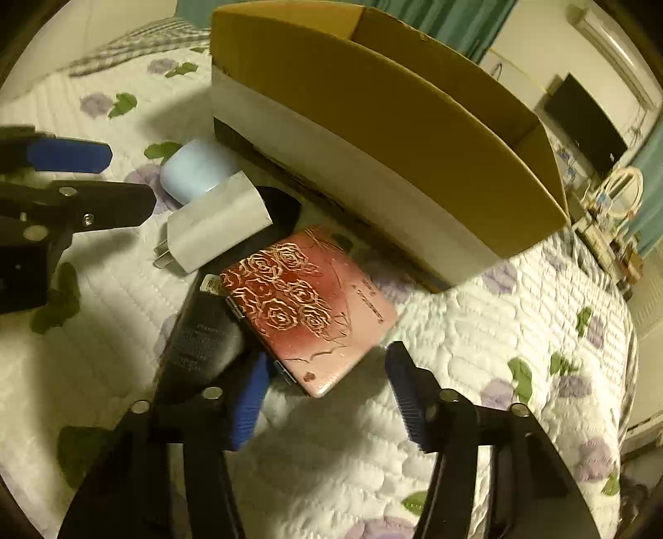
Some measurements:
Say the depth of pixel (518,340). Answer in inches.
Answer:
6.0 in
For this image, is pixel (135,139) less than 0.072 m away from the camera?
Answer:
no
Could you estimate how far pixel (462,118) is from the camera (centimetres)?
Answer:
7.2 cm
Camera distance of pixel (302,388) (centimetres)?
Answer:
9.8 cm
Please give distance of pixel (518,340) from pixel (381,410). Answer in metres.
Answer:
0.125 m
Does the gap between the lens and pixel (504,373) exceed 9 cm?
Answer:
yes
